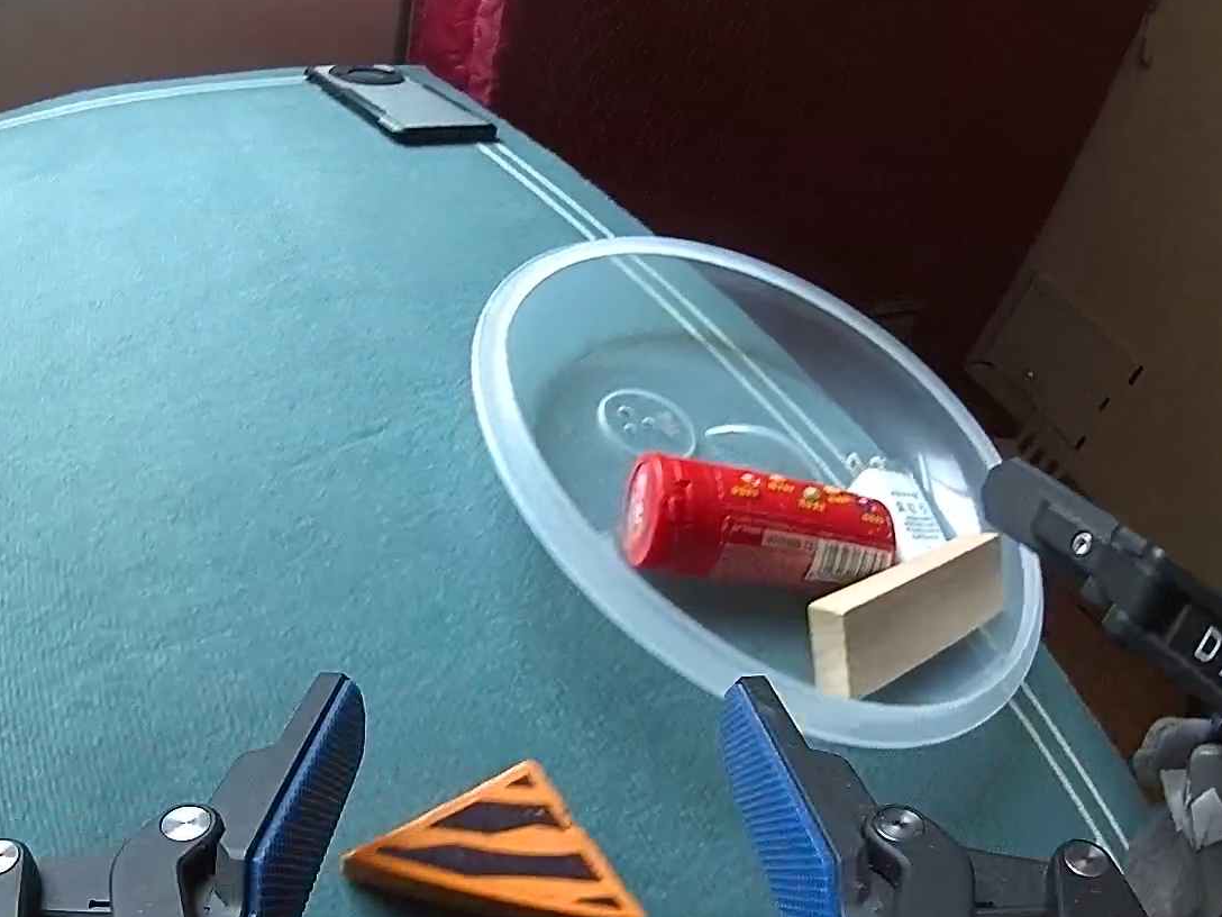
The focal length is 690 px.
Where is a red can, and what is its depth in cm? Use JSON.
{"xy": [701, 519], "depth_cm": 18.8}
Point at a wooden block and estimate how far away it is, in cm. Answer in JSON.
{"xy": [901, 616], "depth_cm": 18.8}
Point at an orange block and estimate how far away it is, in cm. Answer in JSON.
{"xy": [501, 850], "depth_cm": 12.1}
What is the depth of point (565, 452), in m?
0.23
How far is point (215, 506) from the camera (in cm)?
18.3
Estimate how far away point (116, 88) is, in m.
0.37
